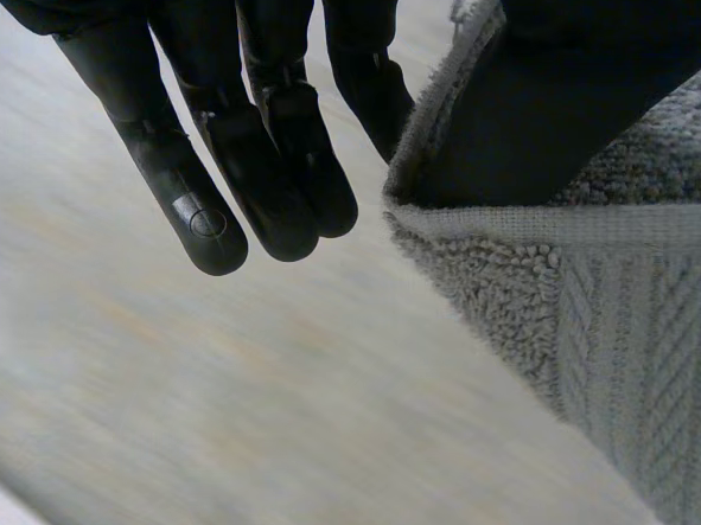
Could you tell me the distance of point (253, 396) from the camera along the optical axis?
1.664ft

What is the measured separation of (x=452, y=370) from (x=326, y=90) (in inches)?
14.30

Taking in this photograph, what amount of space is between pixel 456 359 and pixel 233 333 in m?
0.25

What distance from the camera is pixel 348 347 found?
1.672 ft

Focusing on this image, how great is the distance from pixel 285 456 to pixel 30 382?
31.4 cm

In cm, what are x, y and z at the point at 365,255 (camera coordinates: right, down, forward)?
(1.7, -0.8, 52.8)

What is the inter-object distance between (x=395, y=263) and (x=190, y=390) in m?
0.27

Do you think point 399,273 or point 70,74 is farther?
point 70,74

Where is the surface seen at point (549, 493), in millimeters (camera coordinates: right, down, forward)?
(200, 233, 466)

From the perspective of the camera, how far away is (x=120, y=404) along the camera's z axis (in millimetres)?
517

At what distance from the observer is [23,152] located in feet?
1.94

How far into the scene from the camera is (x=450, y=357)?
49.9cm

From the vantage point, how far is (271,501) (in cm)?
48.5

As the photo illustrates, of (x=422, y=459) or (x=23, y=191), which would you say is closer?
(x=422, y=459)

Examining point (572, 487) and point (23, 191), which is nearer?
point (572, 487)

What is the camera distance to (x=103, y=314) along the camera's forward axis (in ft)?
1.77

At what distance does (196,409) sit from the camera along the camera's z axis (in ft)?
1.67

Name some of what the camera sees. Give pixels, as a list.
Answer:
- towel [625,332]
